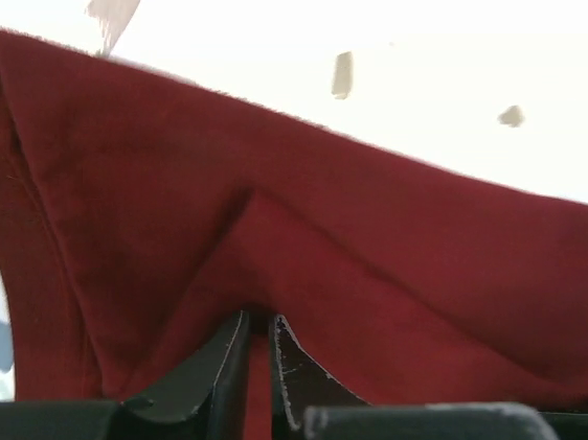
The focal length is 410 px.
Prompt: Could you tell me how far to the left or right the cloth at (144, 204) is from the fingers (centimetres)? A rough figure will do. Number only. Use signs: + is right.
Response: -4

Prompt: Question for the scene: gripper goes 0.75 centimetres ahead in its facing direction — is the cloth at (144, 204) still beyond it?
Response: Yes

